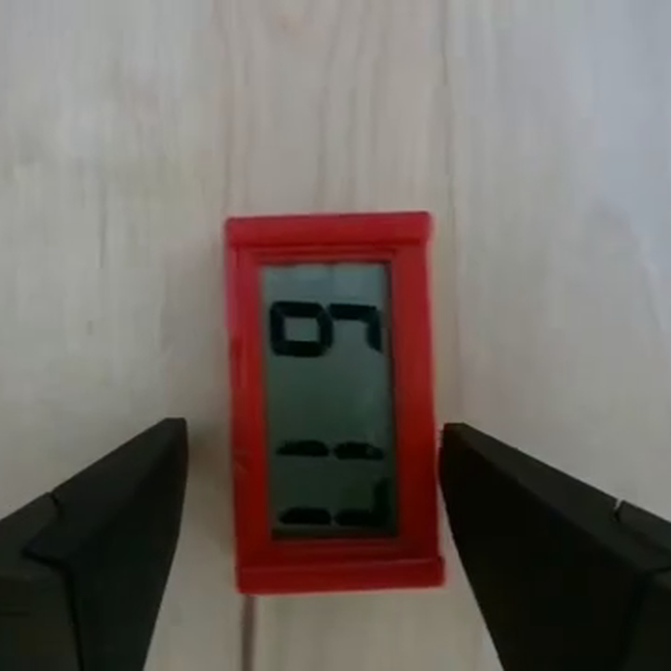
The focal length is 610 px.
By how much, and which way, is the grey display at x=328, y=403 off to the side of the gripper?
0.2 centimeters to the right
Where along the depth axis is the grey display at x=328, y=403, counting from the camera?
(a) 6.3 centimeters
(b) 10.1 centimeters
b
